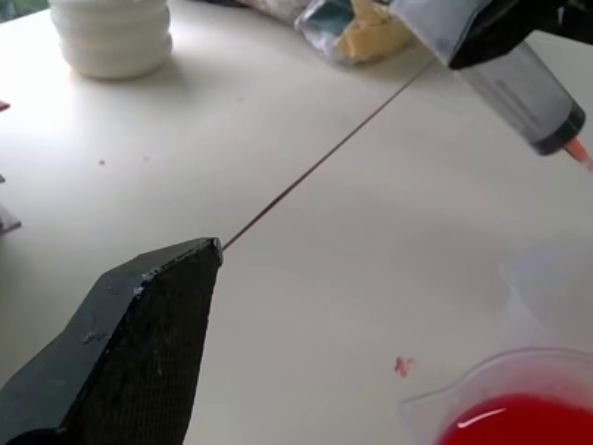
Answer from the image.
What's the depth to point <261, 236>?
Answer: about 37 centimetres
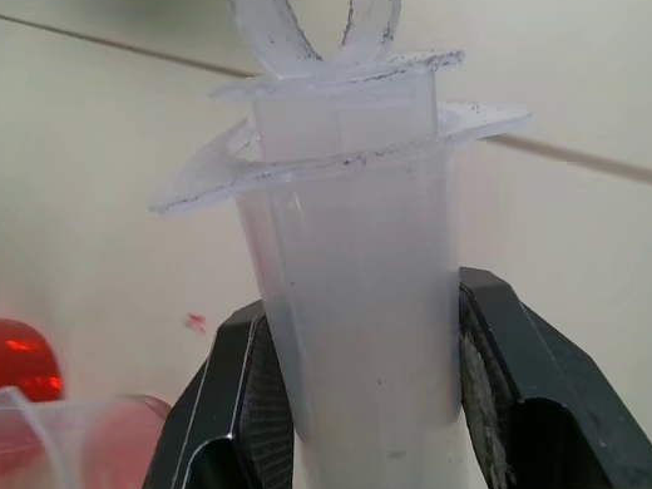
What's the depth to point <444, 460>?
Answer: about 9 centimetres
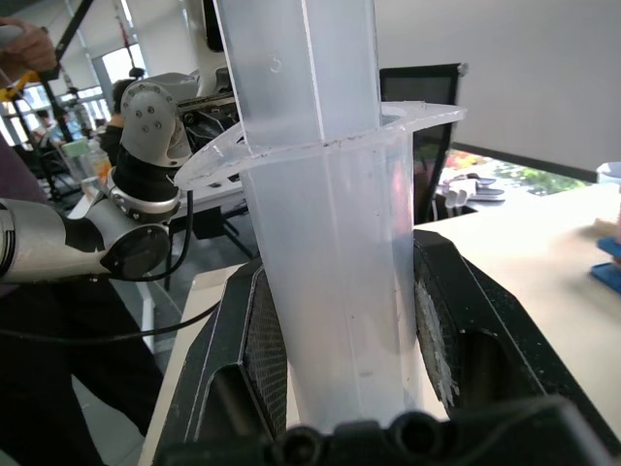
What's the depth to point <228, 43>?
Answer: about 7 centimetres
